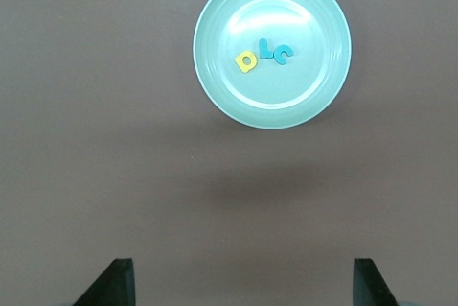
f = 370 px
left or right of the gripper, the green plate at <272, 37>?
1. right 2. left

1

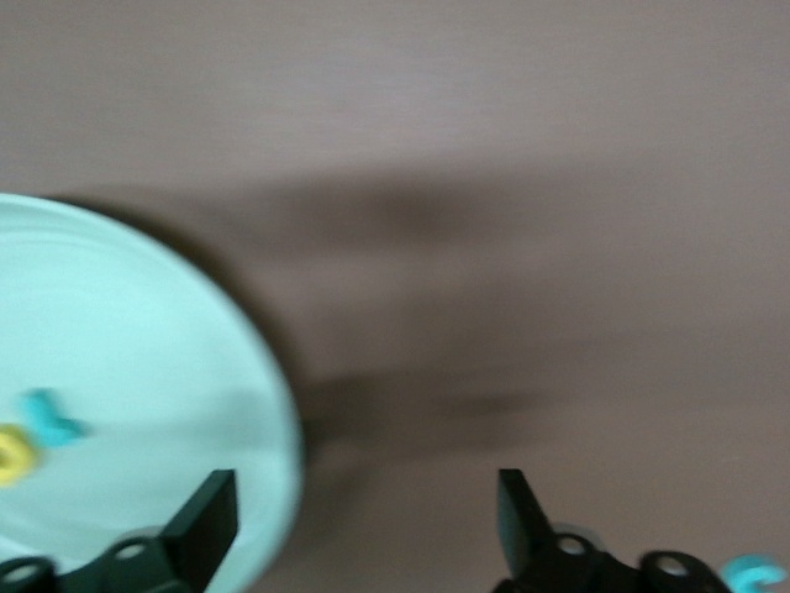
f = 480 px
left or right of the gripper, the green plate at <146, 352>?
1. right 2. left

2

